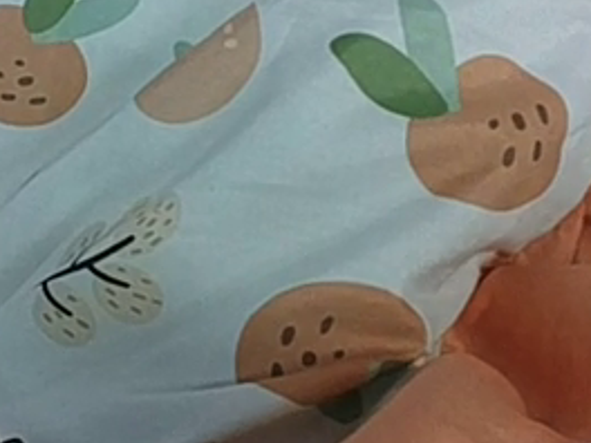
Is the cushion located at 249,50 farther from the camera than the surface at 426,287, or is it the other way around? Answer in a sentence.
The cushion located at 249,50 is further.
Distance of the surface at 504,25 from the lens? Tell me briefly.
Maybe 0.161 metres.
Checking: how far is the surface at 383,300 from my camera right now? Tell me briefly.
About 0.142 metres.
Judging from the image, how far is the surface at 383,300 from the cushion located at 249,50? Tell me briefly.
Looks like 0.065 metres.
In this picture, how far from the camera is the surface at 484,86? Tell me briefly.
0.157 metres from the camera.
